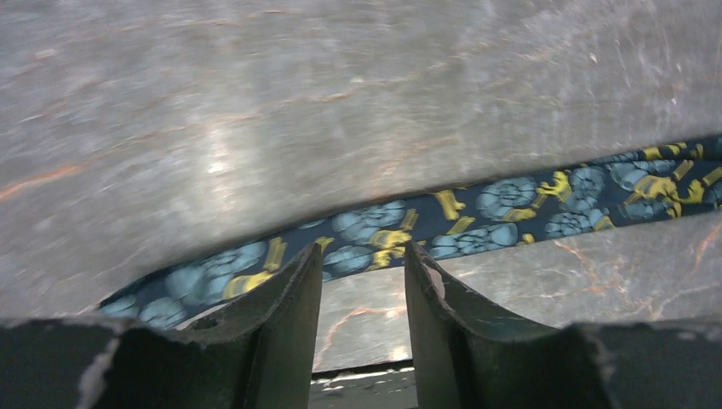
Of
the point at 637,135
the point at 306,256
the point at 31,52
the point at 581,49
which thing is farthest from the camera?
the point at 637,135

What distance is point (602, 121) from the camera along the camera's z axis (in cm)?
27.1

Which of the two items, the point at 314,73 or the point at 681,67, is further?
the point at 681,67

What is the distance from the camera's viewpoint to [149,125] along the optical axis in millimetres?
220

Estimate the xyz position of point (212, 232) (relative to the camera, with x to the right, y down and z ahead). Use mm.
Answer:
(-101, 17, 241)

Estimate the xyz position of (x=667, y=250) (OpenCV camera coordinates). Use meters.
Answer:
(0.258, 0.039, 0.312)

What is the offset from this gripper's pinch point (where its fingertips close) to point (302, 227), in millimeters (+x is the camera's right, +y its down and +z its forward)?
(-40, -5, 92)

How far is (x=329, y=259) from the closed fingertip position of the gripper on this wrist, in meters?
0.102

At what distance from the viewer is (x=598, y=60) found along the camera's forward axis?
259 millimetres

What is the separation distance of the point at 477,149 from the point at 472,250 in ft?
0.239

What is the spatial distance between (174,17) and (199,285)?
0.162 metres

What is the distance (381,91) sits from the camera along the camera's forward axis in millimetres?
238

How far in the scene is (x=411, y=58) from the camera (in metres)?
0.237

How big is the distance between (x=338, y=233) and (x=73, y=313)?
18.1 cm

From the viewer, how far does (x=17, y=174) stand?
214mm

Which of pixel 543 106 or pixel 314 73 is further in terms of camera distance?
pixel 543 106

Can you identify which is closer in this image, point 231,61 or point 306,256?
point 306,256

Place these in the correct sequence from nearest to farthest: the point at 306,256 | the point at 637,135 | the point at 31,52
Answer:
the point at 306,256, the point at 31,52, the point at 637,135

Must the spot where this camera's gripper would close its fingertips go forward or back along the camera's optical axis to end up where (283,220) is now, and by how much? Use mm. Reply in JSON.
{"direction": "forward", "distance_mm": 99}

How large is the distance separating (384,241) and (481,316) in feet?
0.577

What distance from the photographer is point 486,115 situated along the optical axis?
25.4cm

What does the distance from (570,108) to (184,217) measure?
0.278m

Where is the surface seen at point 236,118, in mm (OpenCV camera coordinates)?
(-81, -54, 227)

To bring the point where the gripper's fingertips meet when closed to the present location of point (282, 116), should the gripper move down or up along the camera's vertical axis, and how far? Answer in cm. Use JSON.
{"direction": "up", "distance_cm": 7.5}

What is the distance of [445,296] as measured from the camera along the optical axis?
91mm

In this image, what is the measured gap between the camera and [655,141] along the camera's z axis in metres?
0.283

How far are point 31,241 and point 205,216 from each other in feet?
0.339
